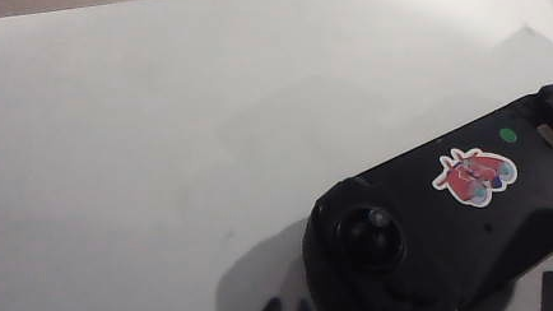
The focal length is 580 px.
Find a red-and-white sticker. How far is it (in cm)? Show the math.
Location: (474, 173)
Endpoints: (443, 166), (507, 187)
Span in the image = √((507 - 443)² + (187 - 166)²) = 67 px
Actual span ≈ 3.8 cm
Depth = focal length × actual span / span in the image = 580 × 3.8 / 67 = 32.9 cm
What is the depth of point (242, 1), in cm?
40.5
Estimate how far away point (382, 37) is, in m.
0.421
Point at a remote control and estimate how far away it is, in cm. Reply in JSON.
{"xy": [412, 240], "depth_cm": 27.8}
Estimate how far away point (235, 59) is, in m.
0.370
